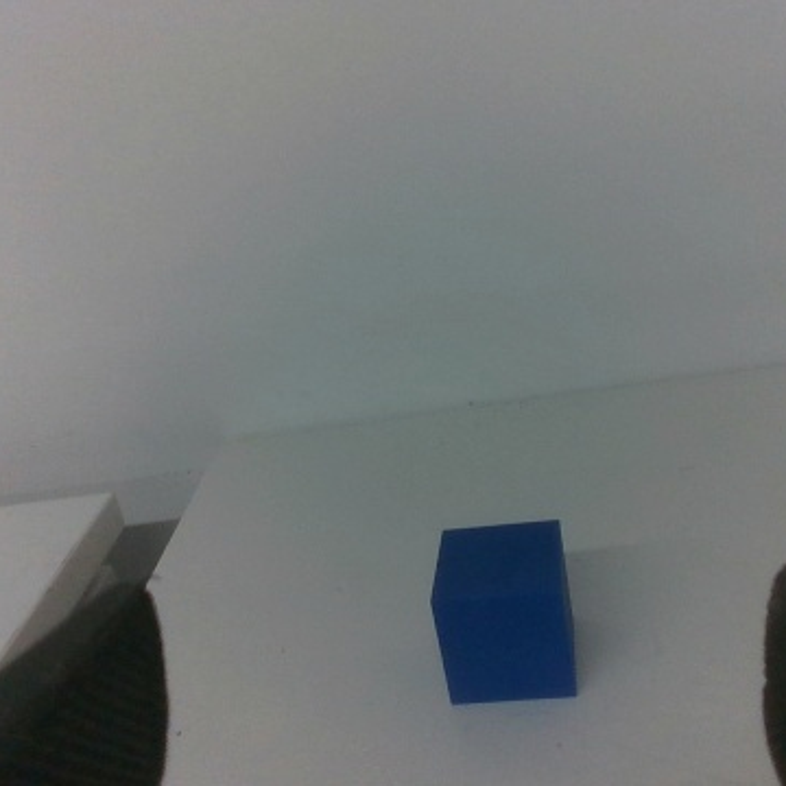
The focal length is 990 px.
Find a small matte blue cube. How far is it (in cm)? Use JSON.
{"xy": [503, 612], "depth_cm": 37.2}
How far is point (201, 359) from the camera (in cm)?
64.4
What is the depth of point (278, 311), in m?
0.626
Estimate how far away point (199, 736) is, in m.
0.405
